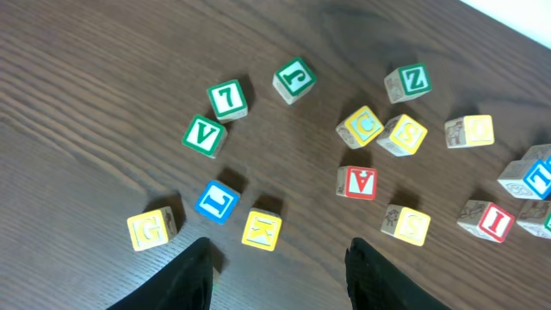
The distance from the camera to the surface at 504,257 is 12 inches.
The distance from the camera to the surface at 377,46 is 12 inches.
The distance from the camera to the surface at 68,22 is 11 inches.
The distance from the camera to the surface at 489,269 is 12 inches.
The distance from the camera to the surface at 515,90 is 12 inches.
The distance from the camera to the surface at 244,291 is 11 inches.
